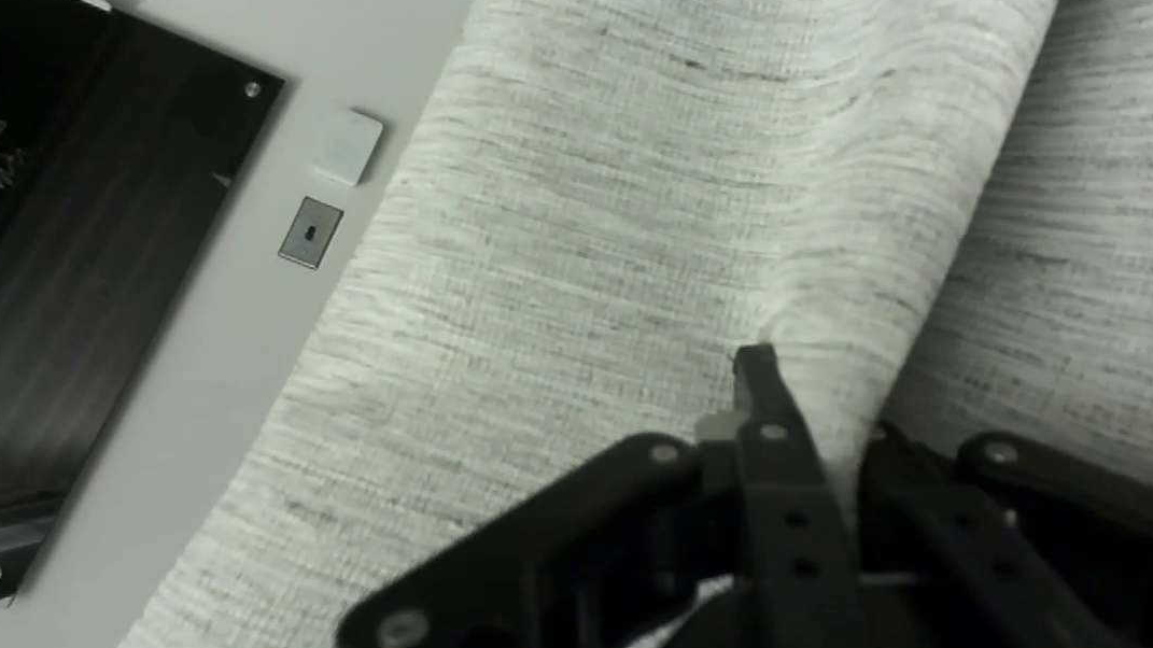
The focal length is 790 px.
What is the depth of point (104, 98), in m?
1.35
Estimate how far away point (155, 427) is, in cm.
127.1
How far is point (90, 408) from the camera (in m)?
1.25
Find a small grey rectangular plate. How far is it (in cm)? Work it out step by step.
Pixel: (318, 216)
Opposite edges: (297, 262), (325, 203)
Size in the image = sqrt((325 - 297)^2 + (262 - 203)^2) = 65 px
Actual size: about 11.2 cm
Depth = focal length * actual size / size in the image = 790 * 11.2 / 65 = 136.1 cm
